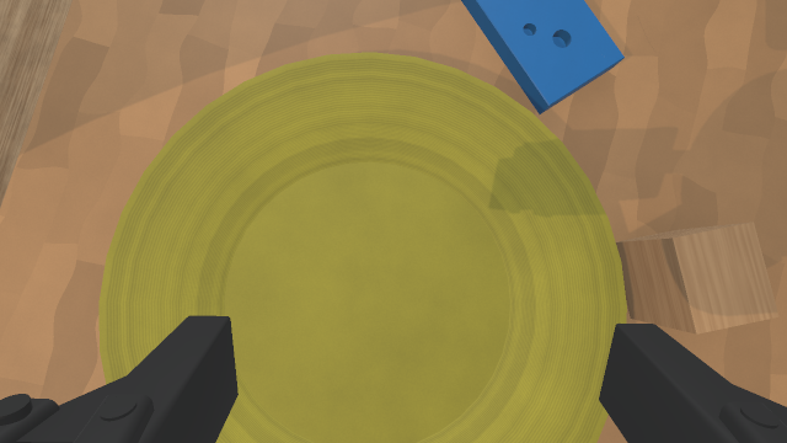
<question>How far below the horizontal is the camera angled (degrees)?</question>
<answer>85</answer>
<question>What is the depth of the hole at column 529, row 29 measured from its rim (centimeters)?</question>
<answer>0.5</answer>
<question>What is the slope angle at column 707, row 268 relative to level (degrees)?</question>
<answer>0</answer>
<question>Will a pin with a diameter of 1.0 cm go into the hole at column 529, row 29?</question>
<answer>No</answer>
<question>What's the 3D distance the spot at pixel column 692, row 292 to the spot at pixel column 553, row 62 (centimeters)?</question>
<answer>12.2</answer>
